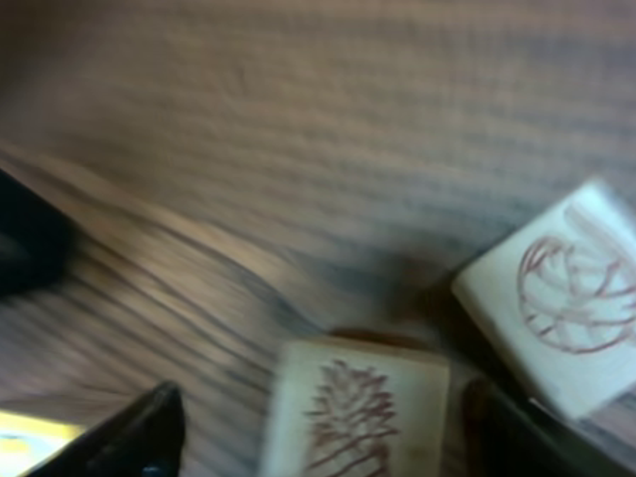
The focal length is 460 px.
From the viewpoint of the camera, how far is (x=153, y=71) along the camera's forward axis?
142 millimetres

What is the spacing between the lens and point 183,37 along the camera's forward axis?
0.463ft

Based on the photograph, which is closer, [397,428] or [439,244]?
[397,428]

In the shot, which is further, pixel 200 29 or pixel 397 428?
pixel 200 29

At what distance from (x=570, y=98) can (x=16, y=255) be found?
0.425 feet

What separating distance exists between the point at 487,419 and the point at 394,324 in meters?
0.030

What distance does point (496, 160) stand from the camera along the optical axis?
11.1cm

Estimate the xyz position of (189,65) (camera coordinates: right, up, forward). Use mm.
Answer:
(-39, 52, 139)

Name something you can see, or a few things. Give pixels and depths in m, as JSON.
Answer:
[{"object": "pineapple block", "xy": [356, 397], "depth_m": 0.081}]

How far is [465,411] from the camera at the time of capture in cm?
10.3

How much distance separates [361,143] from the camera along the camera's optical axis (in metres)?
0.120

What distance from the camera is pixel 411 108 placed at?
119 mm

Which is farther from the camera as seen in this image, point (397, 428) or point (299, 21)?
point (299, 21)

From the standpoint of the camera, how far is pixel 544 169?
0.354ft

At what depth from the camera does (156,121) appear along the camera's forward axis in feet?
0.452

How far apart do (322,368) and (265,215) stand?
0.052 m

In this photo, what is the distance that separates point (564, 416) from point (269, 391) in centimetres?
6.7

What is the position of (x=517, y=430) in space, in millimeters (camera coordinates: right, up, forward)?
(33, -32, 75)
